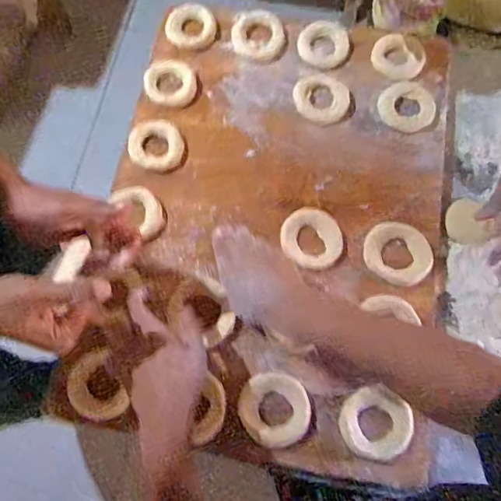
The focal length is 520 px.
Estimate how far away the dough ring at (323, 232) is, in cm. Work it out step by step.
Endpoints: (279, 238), (343, 238)
True size ≈ 8.0 cm
Apparent size = 343 − 279 = 64 px
Depth = focal length × true size ÷ apparent size = 520 × 8.0 ÷ 64 = 65.0 cm
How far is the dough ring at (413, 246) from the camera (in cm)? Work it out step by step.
Endpoints: (362, 255), (433, 255)
True size ≈ 8.8 cm
Apparent size = 433 − 362 = 71 px
Depth = focal length × true size ÷ apparent size = 520 × 8.8 ÷ 71 = 64.5 cm
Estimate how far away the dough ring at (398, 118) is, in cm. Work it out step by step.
Endpoints: (376, 107), (436, 107)
True size ≈ 8.3 cm
Apparent size = 436 − 376 = 60 px
Depth = focal length × true size ÷ apparent size = 520 × 8.3 ÷ 60 = 71.9 cm
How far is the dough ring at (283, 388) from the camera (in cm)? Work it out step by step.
Endpoints: (274, 372), (274, 448)
True size ≈ 8.6 cm
Apparent size = 448 − 372 = 76 px
Depth = focal length × true size ÷ apparent size = 520 × 8.6 ÷ 76 = 58.8 cm
